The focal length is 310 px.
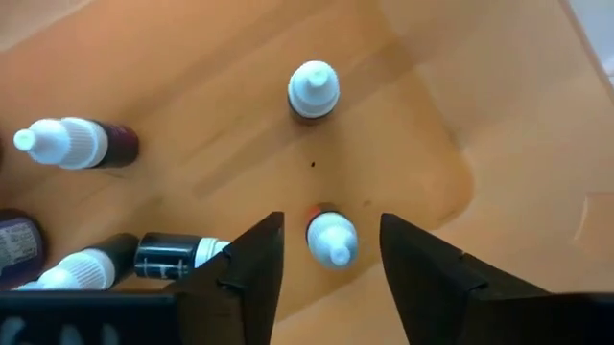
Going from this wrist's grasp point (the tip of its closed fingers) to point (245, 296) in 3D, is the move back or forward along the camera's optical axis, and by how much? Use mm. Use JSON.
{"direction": "back", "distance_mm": 51}

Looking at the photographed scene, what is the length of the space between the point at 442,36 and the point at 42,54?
17.7 centimetres

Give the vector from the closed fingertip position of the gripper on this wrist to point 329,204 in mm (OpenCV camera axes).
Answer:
(-1, -6, 33)

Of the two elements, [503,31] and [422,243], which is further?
[503,31]

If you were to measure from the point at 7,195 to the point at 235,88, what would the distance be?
0.11 m

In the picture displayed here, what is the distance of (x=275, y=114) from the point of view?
0.457ft

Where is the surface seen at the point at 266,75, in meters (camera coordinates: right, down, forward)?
(-0.019, -0.045, 0.138)

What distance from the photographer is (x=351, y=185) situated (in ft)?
0.47

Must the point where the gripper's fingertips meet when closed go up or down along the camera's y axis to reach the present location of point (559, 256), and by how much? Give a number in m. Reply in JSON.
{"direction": "down", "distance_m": 0.021}

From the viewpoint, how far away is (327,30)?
5.45 inches

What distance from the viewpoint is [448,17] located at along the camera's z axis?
0.463 feet

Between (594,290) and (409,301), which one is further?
(594,290)

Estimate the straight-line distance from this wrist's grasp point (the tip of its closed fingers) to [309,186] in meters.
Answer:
0.04

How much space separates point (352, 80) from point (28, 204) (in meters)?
0.15

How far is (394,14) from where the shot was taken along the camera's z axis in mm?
140

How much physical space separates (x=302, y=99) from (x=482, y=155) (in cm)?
9.7

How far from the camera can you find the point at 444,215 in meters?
0.15

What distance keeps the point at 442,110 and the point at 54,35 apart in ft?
0.57

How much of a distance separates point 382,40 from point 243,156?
3.22 inches

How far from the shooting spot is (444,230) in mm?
146

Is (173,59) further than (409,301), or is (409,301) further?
(173,59)

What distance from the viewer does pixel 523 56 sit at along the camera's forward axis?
0.473ft

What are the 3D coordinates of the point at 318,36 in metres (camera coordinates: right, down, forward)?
(0.004, -0.062, 0.138)

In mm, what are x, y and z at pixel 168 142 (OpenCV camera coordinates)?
(-63, -15, 138)

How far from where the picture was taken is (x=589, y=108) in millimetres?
147
